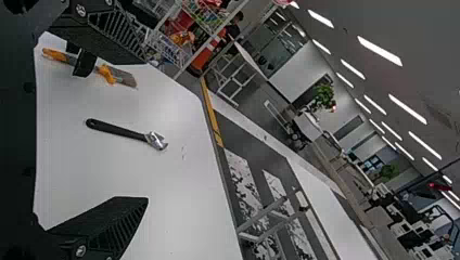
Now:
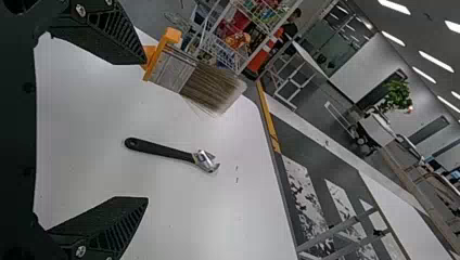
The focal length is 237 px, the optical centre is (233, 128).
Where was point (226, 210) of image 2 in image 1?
[174, 179]
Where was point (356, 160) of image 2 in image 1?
[290, 154]
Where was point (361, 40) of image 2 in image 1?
[296, 46]
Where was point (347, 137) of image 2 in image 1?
[283, 132]
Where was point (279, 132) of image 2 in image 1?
[221, 127]
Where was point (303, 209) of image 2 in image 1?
[243, 197]
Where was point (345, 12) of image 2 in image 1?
[283, 19]
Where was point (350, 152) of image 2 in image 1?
[286, 146]
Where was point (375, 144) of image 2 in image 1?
[307, 139]
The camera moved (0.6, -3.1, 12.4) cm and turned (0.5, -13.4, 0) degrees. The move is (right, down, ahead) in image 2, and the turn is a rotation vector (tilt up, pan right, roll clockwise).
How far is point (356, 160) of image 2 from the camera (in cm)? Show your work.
Match in image 1: (290, 154)
Lens distortion: small
Corrected for the turn = (290, 154) rotated by (-0.5, 13.4, 0) degrees = (353, 159)
Parallax in x = 353 - 356 = -3 px, too small to triangulate
Estimated depth ≈ 427.0 cm
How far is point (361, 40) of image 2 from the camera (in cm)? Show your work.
Match in image 1: (296, 46)
Lens distortion: small
Corrected for the turn = (296, 46) rotated by (-0.5, 13.4, 0) degrees = (360, 40)
Parallax in x = 360 - 361 = -1 px, too small to triangulate
Estimated depth ≈ 698.2 cm
